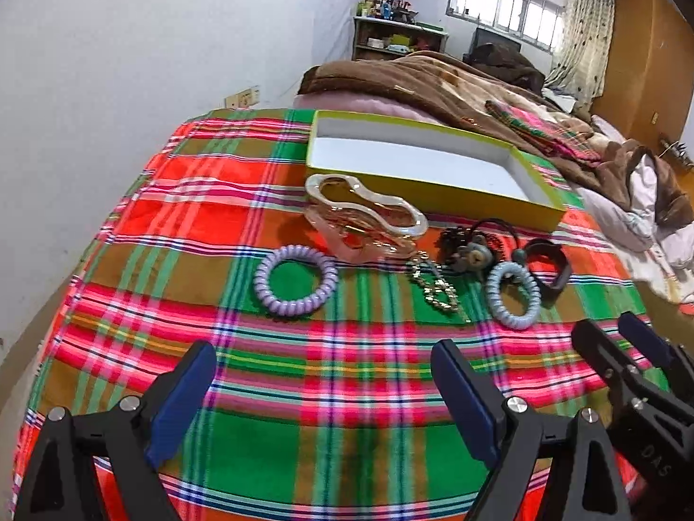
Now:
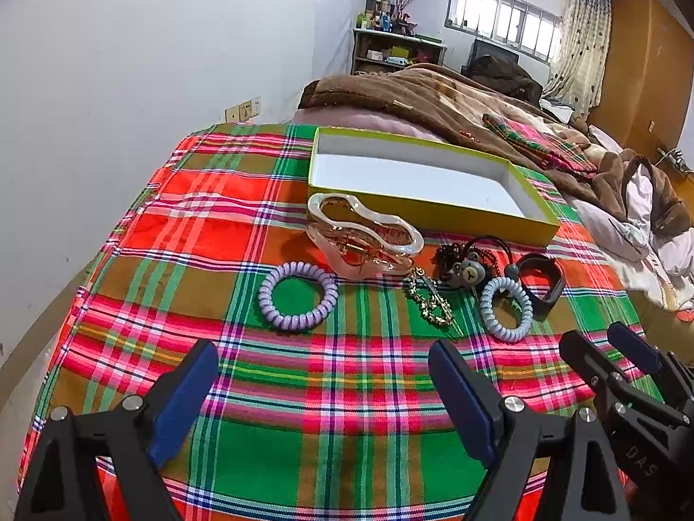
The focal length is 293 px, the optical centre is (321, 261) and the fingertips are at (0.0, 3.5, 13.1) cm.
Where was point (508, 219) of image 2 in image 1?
[514, 202]
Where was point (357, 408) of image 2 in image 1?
[358, 399]
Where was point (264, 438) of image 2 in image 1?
[260, 431]
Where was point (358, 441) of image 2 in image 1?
[359, 434]
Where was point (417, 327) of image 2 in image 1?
[420, 313]
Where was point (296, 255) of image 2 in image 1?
[294, 239]
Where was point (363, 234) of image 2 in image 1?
[364, 215]
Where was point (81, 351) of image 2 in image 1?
[74, 341]
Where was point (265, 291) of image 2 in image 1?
[261, 276]
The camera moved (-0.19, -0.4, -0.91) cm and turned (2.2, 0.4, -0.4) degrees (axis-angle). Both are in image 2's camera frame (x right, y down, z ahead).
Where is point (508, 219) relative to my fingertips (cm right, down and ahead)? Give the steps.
In image 1: (514, 202)
Lens distortion: too large to triangulate
Estimated depth ≈ 24.0 cm
Right of the camera ≈ 18.2 cm
Down from the camera ≈ -4.1 cm
Offset = (right, down, depth) − fingertips = (18.2, -4.1, 24.0) − (0.0, 3.5, 13.1) = (18.2, -7.6, 10.9) cm
If I closed now, would that point be between the fingertips? no
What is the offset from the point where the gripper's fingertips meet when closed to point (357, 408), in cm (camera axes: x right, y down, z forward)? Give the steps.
In image 1: (358, 399)
Lens distortion: too large to triangulate
Estimated depth ≈ 14.6 cm
Right of the camera ≈ 2.0 cm
Down from the camera ≈ 8.1 cm
Offset = (right, down, depth) − fingertips = (2.0, 8.1, 14.6) − (0.0, 3.5, 13.1) = (2.0, 4.6, 1.5) cm
If I closed now, would that point be between the fingertips? no
